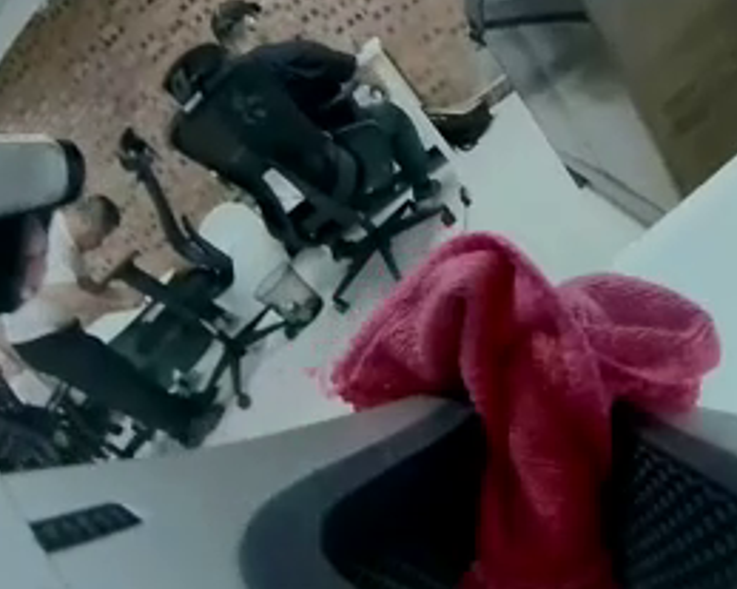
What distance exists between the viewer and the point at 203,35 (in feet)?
7.03

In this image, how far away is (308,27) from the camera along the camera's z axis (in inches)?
81.68

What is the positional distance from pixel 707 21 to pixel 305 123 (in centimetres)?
120.7

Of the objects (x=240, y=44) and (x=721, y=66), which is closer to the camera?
(x=721, y=66)

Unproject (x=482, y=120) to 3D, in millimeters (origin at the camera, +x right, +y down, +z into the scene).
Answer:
(526, -865, 2010)

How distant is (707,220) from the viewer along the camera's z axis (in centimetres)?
23.9

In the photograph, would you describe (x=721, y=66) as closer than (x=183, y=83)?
Yes

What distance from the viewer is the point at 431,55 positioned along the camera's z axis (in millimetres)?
2087

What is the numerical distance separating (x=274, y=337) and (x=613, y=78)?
1.87m

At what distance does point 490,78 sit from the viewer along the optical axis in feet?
6.93

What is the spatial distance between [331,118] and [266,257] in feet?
3.48

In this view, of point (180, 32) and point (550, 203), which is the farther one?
point (180, 32)

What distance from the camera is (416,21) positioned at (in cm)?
200.4

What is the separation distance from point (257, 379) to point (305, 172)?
97.0cm

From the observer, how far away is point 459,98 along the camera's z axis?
2.19 metres

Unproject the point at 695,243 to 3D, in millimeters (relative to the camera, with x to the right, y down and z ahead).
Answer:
(227, -28, 244)

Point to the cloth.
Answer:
[527,425]

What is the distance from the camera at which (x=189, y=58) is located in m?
1.22
